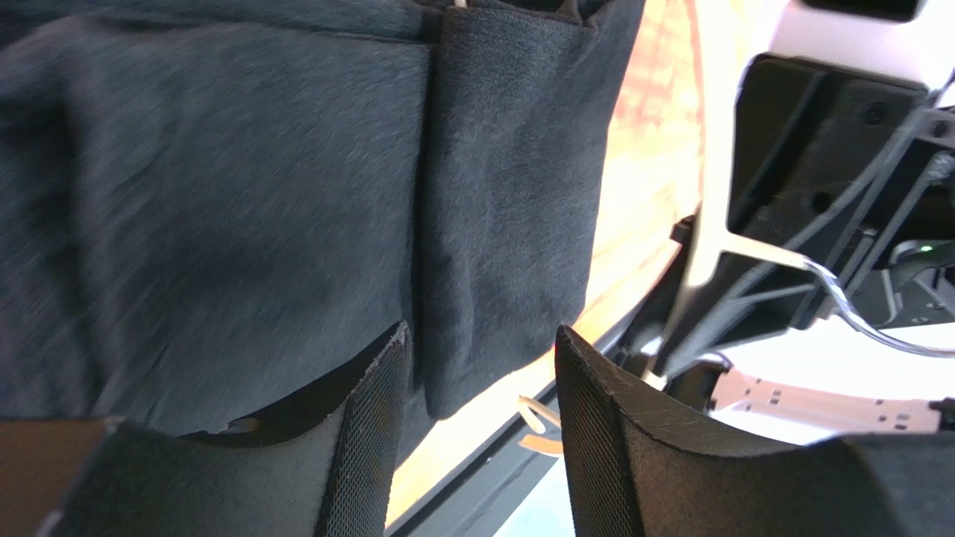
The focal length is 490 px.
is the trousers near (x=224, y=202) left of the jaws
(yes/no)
yes
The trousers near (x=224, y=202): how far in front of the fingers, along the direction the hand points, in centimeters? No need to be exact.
1
